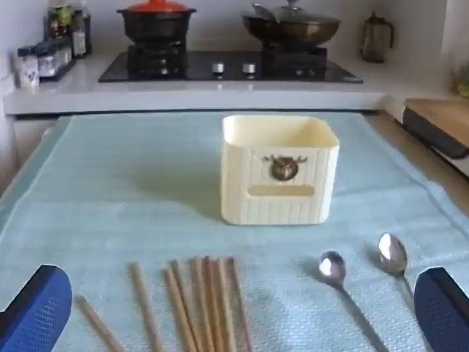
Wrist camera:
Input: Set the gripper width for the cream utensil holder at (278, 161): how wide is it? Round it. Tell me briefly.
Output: Something like 16 cm.
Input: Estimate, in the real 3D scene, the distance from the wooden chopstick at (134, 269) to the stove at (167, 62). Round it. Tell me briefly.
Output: Around 83 cm, point to point.
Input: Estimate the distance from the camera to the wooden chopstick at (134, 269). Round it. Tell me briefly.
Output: Estimated at 49 cm.
